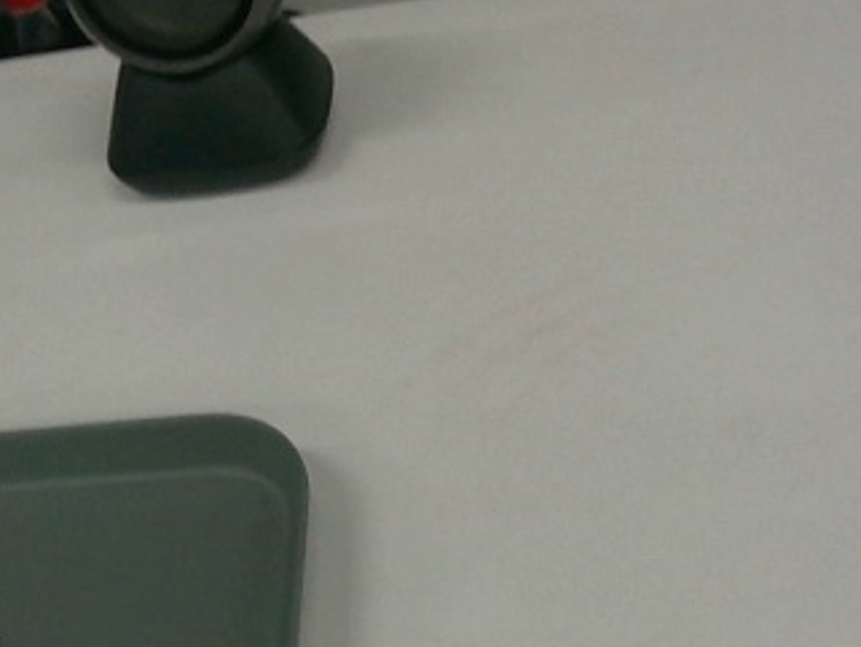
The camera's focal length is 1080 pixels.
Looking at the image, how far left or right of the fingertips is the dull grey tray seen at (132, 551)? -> 7.1 centimeters to the left
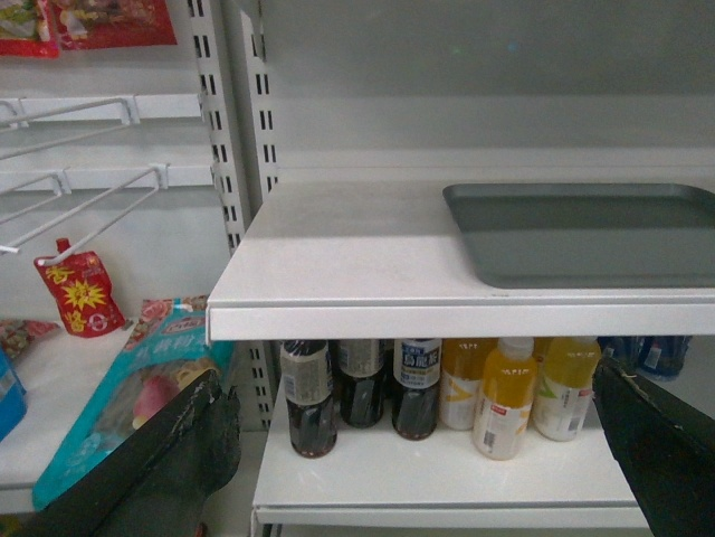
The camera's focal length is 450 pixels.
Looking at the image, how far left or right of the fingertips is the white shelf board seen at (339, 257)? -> 3.5 centimeters to the left
